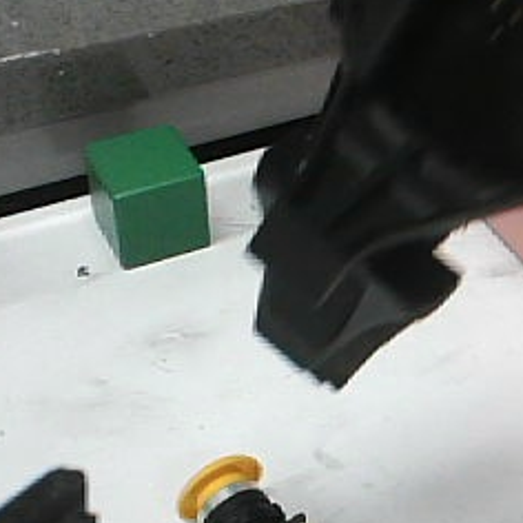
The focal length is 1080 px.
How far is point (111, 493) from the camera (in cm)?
46.5
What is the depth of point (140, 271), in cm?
56.3
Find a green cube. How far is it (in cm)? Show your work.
Location: (147, 180)
Edges: (134, 134), (164, 257)
Apparent span = √((164 - 134)² + (257 - 134)²) = 127 px
True span ≈ 6.4 cm
Distance = focal length · true span / apparent span = 1080 · 6.4 / 127 = 54.4 cm
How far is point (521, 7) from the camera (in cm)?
22.2
